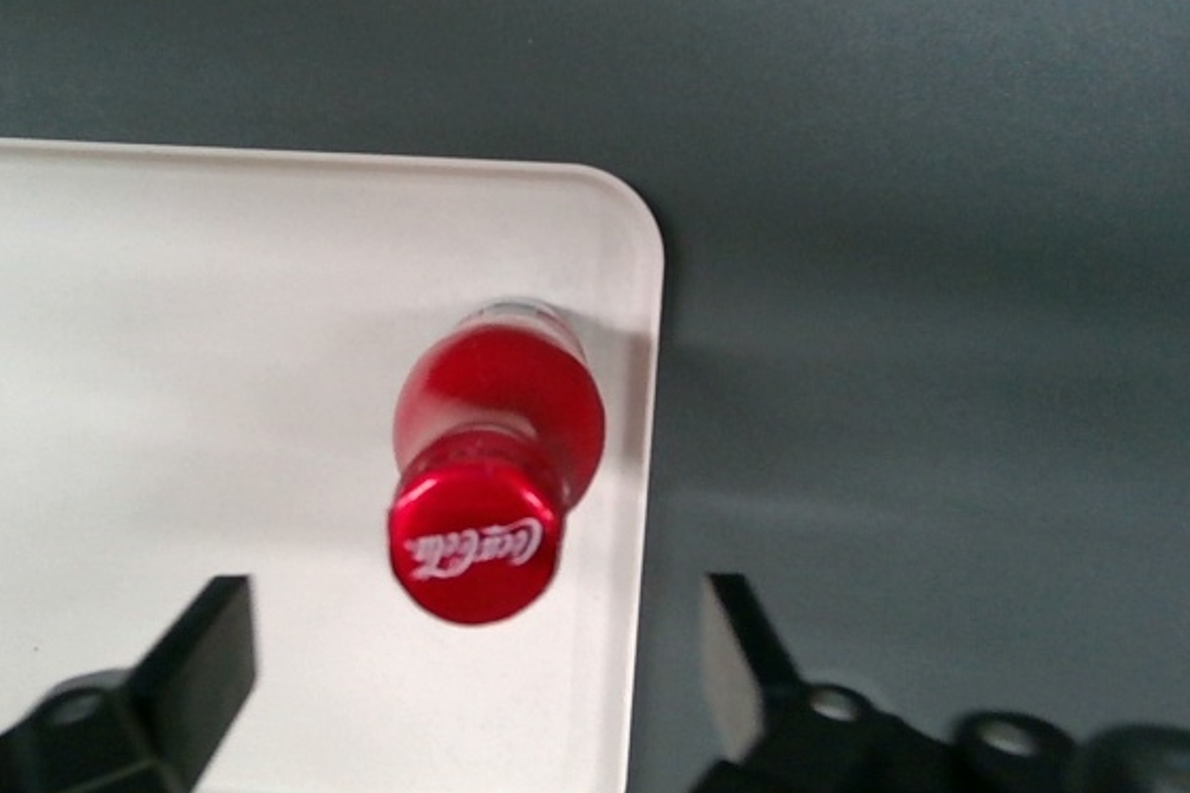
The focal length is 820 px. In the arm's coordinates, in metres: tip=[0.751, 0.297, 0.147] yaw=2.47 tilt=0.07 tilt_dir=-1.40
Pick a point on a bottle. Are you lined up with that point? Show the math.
Bottle: pixel (503, 439)
Going straight down, the gripper lands at: (470, 595)
Error right in the picture ~ 0.008 m
Error up in the picture ~ 0.032 m
Picture right, in the arm's axes = (cos(yaw), sin(yaw)) = (cos(2.47), sin(2.47)) = (-0.783, 0.622)
Picture up, in the arm's axes = (-sin(yaw), cos(yaw)) = (-0.622, -0.783)
Move = error right * picture right + error up * picture up = 0.008 * (-0.783, 0.622) + 0.032 * (-0.622, -0.783) = (-0.026, -0.020) m
New position = tip + move = (0.751, 0.297) + (-0.026, -0.020) = (0.725, 0.277) m
Distance to move = sqrt((-0.026)**2 + (-0.020)**2) = 0.033 m
Lined up (within 0.02 m)? 0.033 >= 0.02, so no
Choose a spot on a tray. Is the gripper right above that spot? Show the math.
Tray: pixel (121, 361)
Going straight down, the gripper lands at: (470, 595)
Error right in the picture ~ -0.154 m
Error up in the picture ~ 0.025 m
Picture right, in the arm's axes = (cos(yaw), sin(yaw)) = (cos(2.47), sin(2.47)) = (-0.783, 0.622)
Picture up, in the arm's axes = (-sin(yaw), cos(yaw)) = (-0.622, -0.783)
Move = error right * picture right + error up * picture up = -0.154 * (-0.783, 0.622) + 0.025 * (-0.622, -0.783) = (0.105, -0.115) m
New position = tip + move = (0.751, 0.297) + (0.105, -0.115) = (0.856, 0.182) m
Distance to move = sqrt(0.105**2 + (-0.115)**2) = 0.156 m
Lined up (within 0.02 m)? 0.156 >= 0.02, so no
